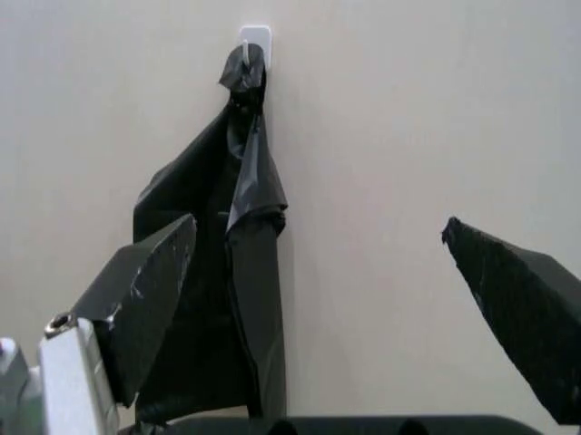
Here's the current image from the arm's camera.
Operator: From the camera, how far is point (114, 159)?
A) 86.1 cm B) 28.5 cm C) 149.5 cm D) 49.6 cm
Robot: D
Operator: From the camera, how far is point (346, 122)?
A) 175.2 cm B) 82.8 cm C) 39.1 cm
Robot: C
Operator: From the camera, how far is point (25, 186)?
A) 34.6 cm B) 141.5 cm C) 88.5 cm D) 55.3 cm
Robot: D
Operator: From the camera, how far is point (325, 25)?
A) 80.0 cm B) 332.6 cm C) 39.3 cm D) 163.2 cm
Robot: C
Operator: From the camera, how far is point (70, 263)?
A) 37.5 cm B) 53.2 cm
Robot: B
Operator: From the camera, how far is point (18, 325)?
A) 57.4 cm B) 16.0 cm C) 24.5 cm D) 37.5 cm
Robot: A
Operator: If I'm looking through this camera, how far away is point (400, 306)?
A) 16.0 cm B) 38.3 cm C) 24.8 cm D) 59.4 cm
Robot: B
